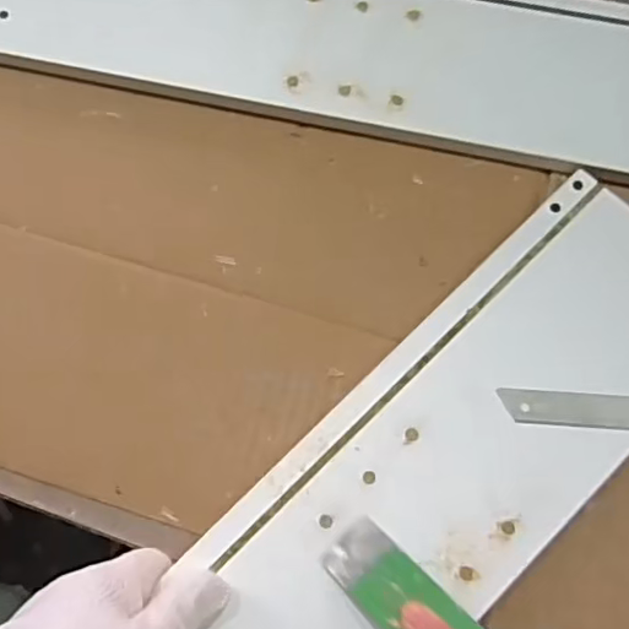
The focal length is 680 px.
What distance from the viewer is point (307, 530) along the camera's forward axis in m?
0.342

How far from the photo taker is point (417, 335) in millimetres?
386

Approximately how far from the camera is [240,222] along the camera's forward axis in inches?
15.97

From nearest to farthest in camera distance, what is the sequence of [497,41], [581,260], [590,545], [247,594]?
[247,594] < [590,545] < [581,260] < [497,41]

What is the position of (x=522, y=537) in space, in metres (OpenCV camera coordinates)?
(0.101, 0.112, 0.355)

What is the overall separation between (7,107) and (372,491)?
12.50 inches

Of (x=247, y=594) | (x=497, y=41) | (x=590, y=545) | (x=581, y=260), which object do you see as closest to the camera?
(x=247, y=594)

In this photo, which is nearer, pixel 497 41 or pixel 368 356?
pixel 368 356

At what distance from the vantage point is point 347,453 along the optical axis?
0.358m

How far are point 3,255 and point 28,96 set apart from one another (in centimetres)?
10.8

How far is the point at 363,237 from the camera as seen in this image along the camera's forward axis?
41.4cm

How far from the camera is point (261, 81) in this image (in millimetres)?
430

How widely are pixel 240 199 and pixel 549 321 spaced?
0.185m

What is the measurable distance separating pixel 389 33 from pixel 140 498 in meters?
0.321

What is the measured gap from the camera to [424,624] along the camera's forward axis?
0.312m

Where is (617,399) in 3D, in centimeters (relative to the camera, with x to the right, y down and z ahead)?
(15.3, 4.5, 38.1)

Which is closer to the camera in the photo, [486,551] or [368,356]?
[486,551]

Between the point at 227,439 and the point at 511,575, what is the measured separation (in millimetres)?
156

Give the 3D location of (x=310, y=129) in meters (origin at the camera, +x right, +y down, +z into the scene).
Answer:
(-0.004, -0.111, 0.425)

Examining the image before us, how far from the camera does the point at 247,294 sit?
39.3cm

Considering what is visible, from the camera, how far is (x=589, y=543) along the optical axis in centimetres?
37.0

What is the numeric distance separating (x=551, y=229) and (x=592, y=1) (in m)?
0.167

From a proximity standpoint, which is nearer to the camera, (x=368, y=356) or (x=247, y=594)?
(x=247, y=594)
